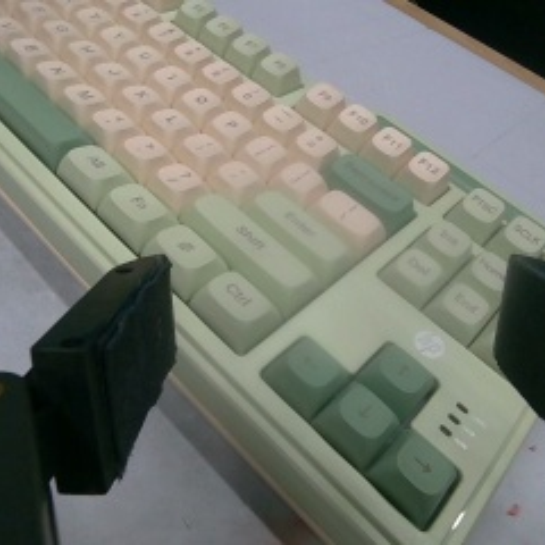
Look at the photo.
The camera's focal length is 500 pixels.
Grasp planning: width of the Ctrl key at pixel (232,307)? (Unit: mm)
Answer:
around 23 mm
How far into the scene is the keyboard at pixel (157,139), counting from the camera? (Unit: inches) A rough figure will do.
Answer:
around 7 in
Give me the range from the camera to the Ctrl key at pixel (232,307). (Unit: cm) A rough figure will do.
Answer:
around 14 cm
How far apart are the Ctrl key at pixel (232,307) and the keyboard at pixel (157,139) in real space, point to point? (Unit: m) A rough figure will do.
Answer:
around 0.08 m
